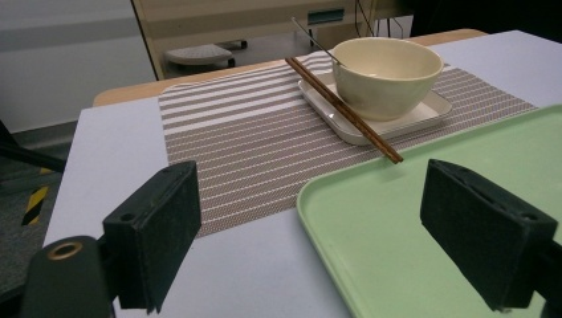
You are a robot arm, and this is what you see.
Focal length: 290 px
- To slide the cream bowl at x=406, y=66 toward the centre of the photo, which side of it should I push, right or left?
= right
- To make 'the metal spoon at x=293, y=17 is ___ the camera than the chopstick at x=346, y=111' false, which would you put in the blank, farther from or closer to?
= closer to
